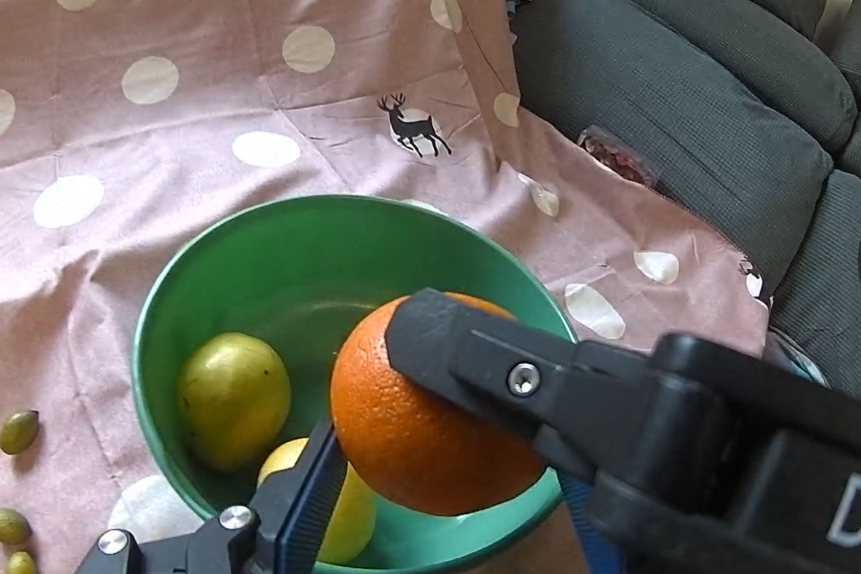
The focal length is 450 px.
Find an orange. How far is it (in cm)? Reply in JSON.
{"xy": [427, 454], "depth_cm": 9.0}
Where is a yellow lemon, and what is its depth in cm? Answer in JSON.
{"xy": [354, 516], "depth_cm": 16.3}
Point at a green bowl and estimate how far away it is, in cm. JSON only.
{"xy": [289, 273], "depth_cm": 24.5}
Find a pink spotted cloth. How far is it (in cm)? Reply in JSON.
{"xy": [184, 89], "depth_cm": 37.5}
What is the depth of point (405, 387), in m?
0.092
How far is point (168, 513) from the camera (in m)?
0.142
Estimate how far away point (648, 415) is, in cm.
4.7
